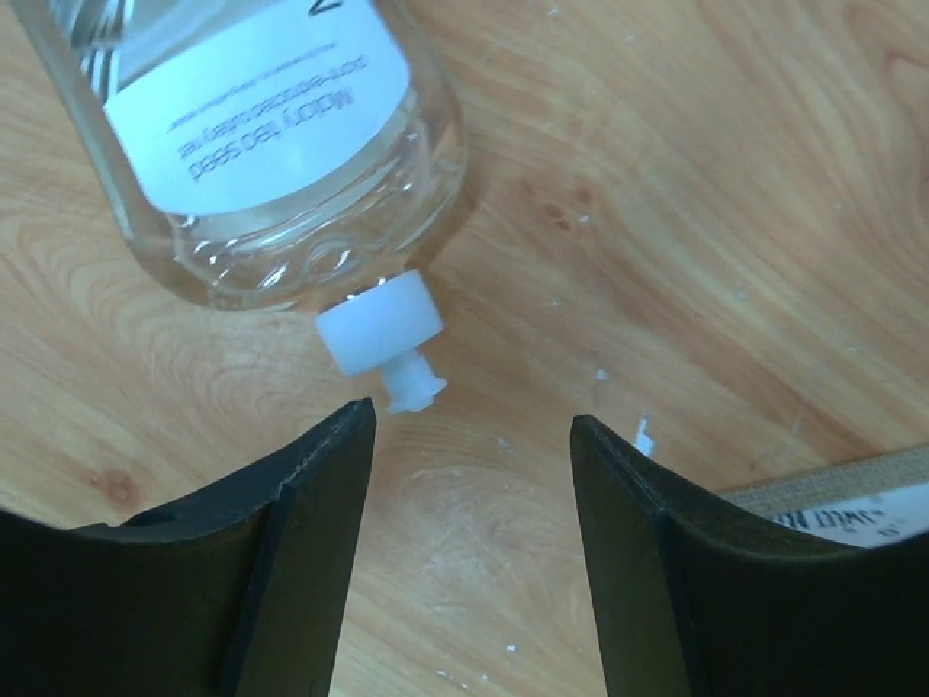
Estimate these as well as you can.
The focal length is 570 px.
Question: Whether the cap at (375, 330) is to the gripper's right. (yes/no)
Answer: no

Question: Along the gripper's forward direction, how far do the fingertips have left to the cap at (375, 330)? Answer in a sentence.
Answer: Measured along the approach axis, the fingertips are short of the cap at (375, 330) by 0.6 inches.

